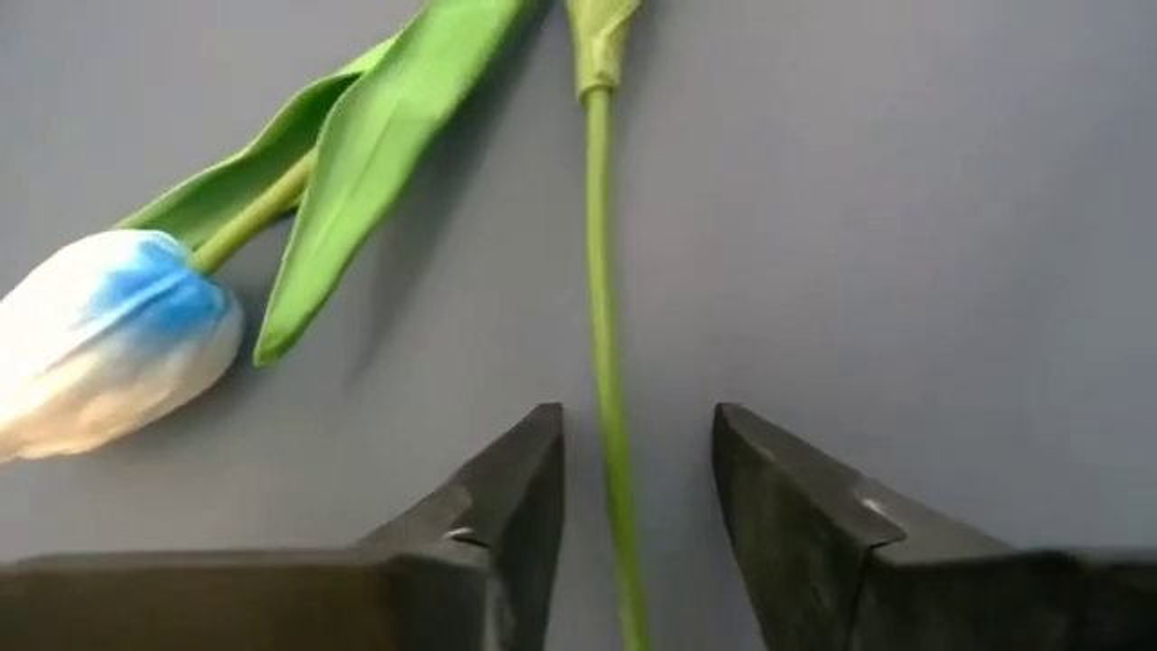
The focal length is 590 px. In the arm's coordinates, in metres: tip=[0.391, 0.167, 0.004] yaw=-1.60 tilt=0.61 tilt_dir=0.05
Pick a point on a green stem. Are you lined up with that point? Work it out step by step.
Green stem: pixel (602, 344)
Where the gripper would land if lowered straight down: (637, 435)
Error right in the image ≈ -0.007 m
Error up in the image ≈ 0.018 m
Image right, in the arm's axes = (cos(yaw), sin(yaw)) = (cos(-1.60), sin(-1.60)) = (-0.029, -1.000)
Image up, in the arm's axes = (-sin(yaw), cos(yaw)) = (1.000, -0.029)
Move = error right × image right + error up × image up = -0.007 × (-0.029, -1.000) + 0.018 × (1.000, -0.029) = (0.018, 0.006) m
New position = tip + move = (0.391, 0.167) + (0.018, 0.006) = (0.409, 0.173) m
Length of the move = √(0.018² + 0.006²) = 0.019 m
Lined up (within 0.02 m)? 0.019 < 0.02, so yes
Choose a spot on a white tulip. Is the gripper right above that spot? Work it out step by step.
White tulip: pixel (109, 344)
Where the gripper would land if lowered straight down: (637, 435)
Error right in the image ≈ -0.085 m
Error up in the image ≈ 0.012 m
Image right, in the arm's axes = (cos(yaw), sin(yaw)) = (cos(-1.60), sin(-1.60)) = (-0.029, -1.000)
Image up, in the arm's axes = (-sin(yaw), cos(yaw)) = (1.000, -0.029)
Move = error right × image right + error up × image up = -0.085 × (-0.029, -1.000) + 0.012 × (1.000, -0.029) = (0.014, 0.085) m
New position = tip + move = (0.391, 0.167) + (0.014, 0.085) = (0.405, 0.252) m
Length of the move = √(0.014² + 0.085²) = 0.086 m
Lined up (within 0.02 m)? 0.086 ≥ 0.02, so no
